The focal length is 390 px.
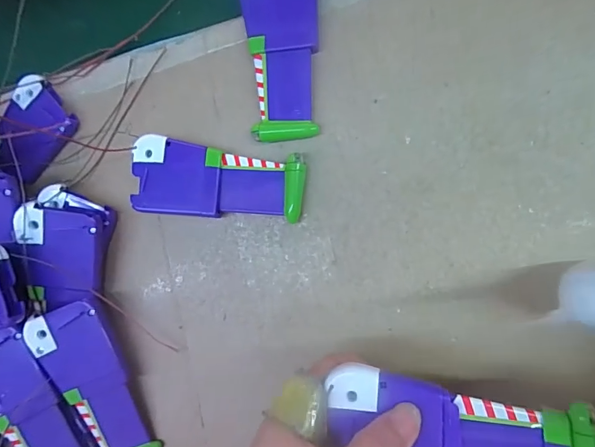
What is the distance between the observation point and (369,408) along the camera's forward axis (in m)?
0.180

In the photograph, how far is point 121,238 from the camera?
0.294 metres

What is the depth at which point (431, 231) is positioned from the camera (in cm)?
23.2

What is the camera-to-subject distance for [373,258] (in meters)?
0.241

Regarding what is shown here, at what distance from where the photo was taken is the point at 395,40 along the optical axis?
0.240 m

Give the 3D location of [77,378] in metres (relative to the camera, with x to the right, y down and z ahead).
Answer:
(-0.149, 0.106, 0.271)

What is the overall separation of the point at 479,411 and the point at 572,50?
20.3 cm

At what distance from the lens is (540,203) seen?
21.3 centimetres

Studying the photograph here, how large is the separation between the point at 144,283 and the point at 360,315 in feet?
0.519

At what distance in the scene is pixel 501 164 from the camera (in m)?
0.222

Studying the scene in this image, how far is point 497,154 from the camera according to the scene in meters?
0.223

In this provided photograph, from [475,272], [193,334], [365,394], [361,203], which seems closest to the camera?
[365,394]

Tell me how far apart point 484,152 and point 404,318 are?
4.39 inches

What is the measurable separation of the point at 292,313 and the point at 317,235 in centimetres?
5.4

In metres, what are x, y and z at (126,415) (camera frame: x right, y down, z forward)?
(-0.117, 0.132, 0.271)

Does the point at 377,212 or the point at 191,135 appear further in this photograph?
the point at 191,135

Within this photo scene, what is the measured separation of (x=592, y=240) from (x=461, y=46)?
0.136 meters

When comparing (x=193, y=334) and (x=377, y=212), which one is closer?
(x=377, y=212)

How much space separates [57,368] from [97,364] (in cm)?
3.0

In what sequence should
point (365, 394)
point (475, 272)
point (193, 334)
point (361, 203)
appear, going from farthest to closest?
point (193, 334) → point (361, 203) → point (475, 272) → point (365, 394)

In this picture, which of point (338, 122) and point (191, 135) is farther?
point (191, 135)

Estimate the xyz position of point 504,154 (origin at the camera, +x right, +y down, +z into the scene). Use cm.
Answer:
(12.3, -4.1, 22.2)

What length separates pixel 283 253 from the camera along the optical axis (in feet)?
0.845
